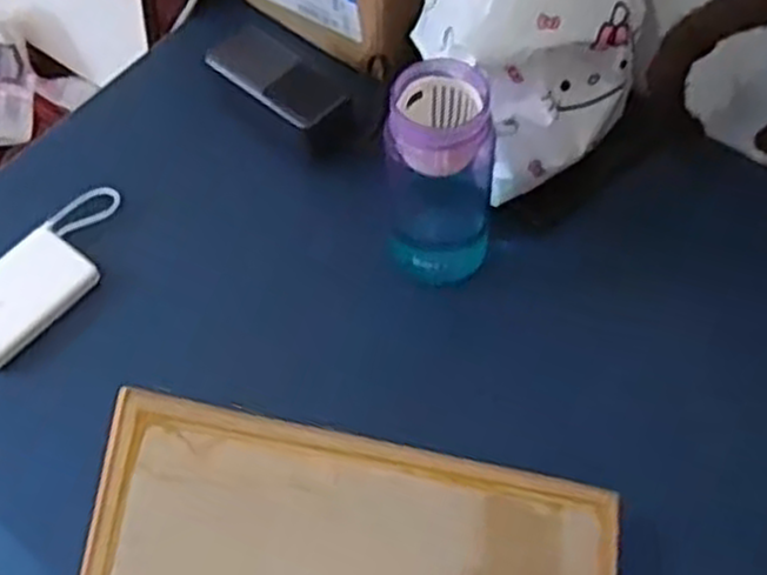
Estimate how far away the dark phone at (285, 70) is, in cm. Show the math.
Edges: (223, 40), (329, 115)
Real size across the line of sight ≈ 10.6 cm
Size in the image = √((329 - 223)² + (115 - 40)²) = 130 px
Focal length ≈ 900 px
Distance = focal length · real size / size in the image = 900 · 10.6 / 130 = 73.4 cm
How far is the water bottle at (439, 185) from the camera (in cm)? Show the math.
Edges: (439, 58), (439, 284)
Real size across the line of sight ≈ 15.7 cm
Size in the image = 284 - 58 = 226 px
Distance = focal length · real size / size in the image = 900 · 15.7 / 226 = 62.5 cm
